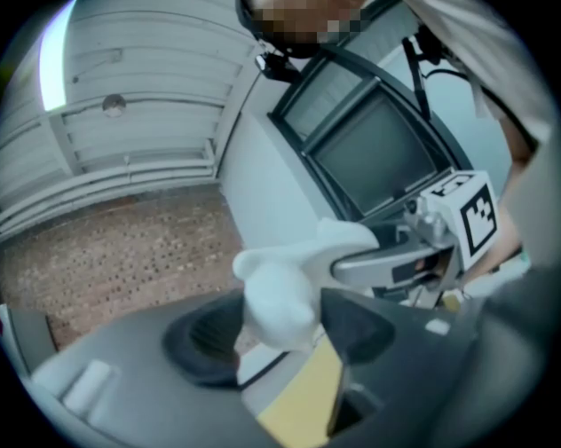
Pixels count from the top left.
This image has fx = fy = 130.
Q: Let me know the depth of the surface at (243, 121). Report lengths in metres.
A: 1.27 meters.
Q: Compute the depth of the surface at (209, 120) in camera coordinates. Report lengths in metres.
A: 1.33 meters.
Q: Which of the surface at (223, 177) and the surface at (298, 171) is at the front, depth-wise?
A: The surface at (298, 171).
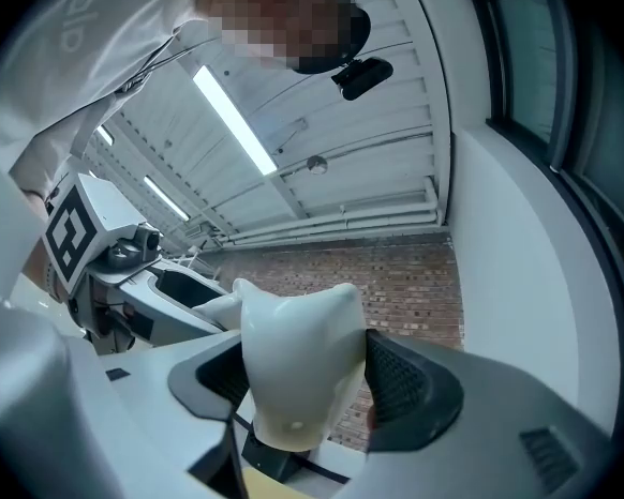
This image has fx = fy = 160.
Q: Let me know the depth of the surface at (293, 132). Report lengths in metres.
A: 1.59 meters.
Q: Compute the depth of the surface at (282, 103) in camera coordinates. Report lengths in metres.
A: 1.34 meters.
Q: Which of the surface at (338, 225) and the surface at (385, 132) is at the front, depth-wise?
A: The surface at (385, 132).
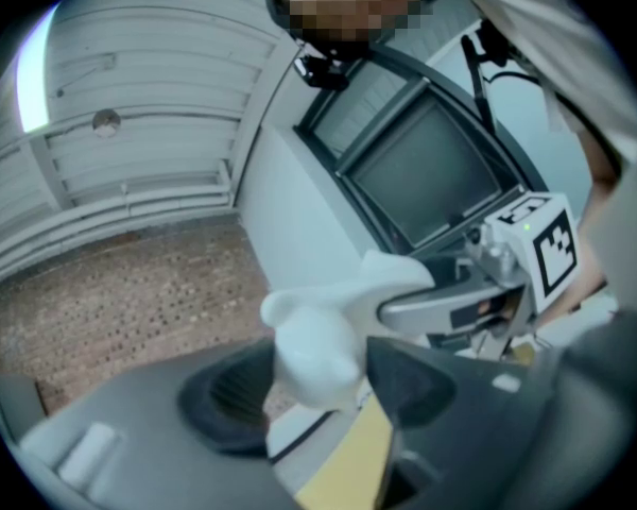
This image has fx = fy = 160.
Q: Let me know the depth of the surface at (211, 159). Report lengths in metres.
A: 1.47 meters.
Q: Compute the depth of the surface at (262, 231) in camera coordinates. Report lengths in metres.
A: 1.60 meters.
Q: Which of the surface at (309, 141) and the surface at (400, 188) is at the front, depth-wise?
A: The surface at (400, 188).
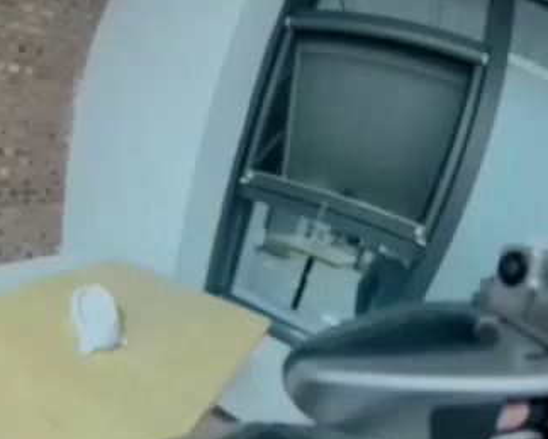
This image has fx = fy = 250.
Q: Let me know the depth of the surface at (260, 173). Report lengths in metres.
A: 1.28 meters.
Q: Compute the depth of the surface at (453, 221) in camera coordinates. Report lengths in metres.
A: 0.91 meters.
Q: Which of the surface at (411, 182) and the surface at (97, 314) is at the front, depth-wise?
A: The surface at (97, 314).
